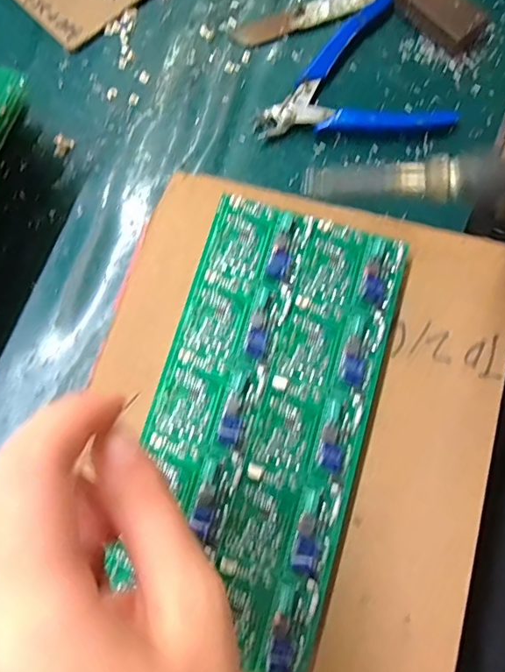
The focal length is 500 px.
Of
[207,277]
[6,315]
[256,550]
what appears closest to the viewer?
[256,550]

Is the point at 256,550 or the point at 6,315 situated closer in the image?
the point at 256,550

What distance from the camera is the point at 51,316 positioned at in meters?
0.292

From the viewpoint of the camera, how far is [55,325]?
11.46 inches

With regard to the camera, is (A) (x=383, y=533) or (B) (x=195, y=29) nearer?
(A) (x=383, y=533)

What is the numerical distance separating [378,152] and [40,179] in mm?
216

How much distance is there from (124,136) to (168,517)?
0.865ft

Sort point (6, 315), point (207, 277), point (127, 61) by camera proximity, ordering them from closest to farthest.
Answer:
point (207, 277)
point (6, 315)
point (127, 61)

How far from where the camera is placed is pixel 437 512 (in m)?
0.252

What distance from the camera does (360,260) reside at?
0.270m

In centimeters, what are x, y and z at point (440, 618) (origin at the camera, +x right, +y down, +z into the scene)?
(9.1, 13.6, 23.9)

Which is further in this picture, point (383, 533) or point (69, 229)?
point (69, 229)

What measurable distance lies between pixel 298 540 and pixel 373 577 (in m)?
0.046

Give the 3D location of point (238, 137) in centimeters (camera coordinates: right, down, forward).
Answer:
(-0.9, -12.9, 32.4)

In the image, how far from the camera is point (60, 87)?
1.092 feet

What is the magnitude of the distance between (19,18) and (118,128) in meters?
0.115

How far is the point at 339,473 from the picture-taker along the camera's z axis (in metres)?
0.242

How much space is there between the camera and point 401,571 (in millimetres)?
245

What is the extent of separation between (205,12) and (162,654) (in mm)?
381

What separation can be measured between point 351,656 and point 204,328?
174 mm

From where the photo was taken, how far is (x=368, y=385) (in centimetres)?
25.3

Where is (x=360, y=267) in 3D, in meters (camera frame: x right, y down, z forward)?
(0.058, -0.037, 0.269)

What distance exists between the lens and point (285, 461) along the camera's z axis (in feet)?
0.804
